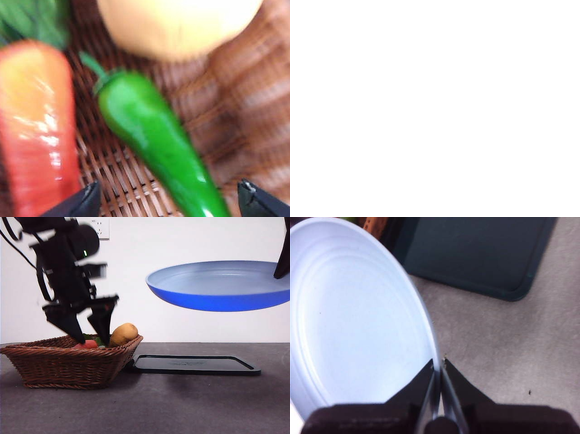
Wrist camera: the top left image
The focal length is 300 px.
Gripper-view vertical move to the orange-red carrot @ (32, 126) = up
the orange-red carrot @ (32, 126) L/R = left
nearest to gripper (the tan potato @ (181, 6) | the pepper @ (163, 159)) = the pepper
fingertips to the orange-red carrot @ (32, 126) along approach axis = 3cm
